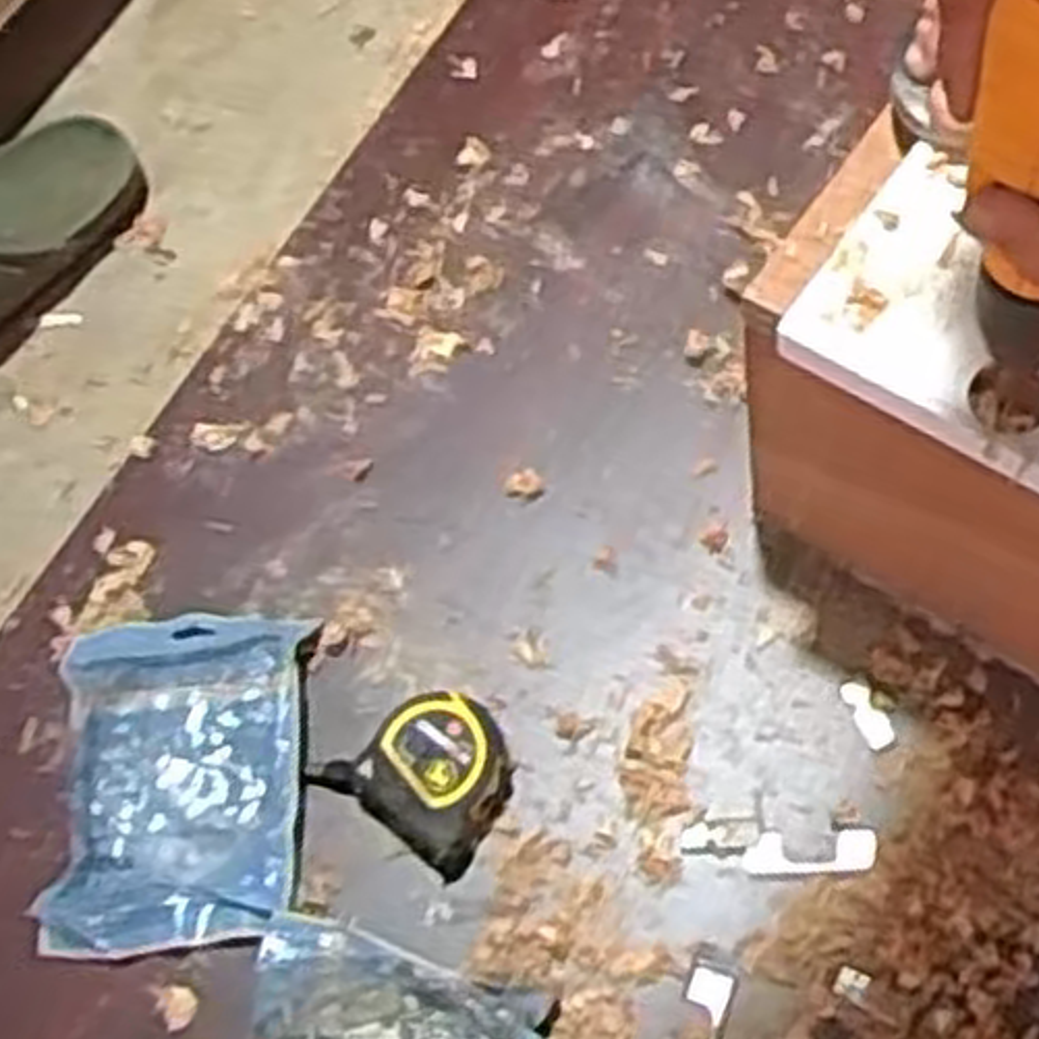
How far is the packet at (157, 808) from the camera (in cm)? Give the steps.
Edges: (175, 617), (175, 950)
Physical size ≈ 17.1 cm
Apparent size = 950 − 617 = 333 px
Focal length ≈ 1500 px
Depth = focal length × physical size / apparent size = 1500 × 17.1 / 333 = 77.0 cm
